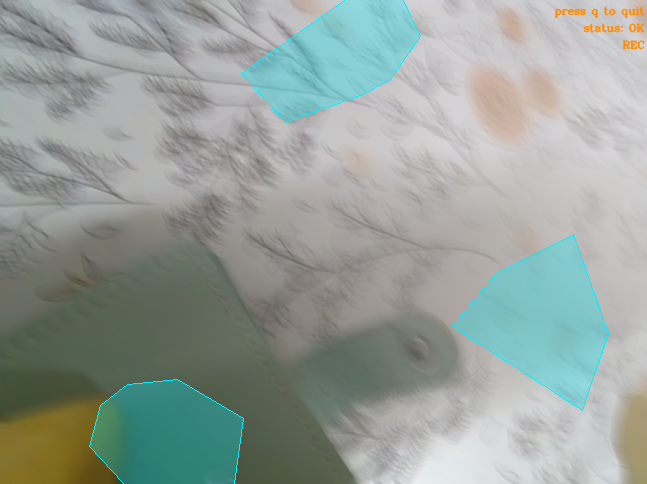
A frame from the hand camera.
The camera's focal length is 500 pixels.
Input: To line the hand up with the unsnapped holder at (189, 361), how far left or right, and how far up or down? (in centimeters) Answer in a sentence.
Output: Move the gripper 3.8 cm left and 0.2 cm up.
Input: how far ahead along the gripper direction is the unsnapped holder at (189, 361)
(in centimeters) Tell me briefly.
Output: 1.3 cm from the fingertips.
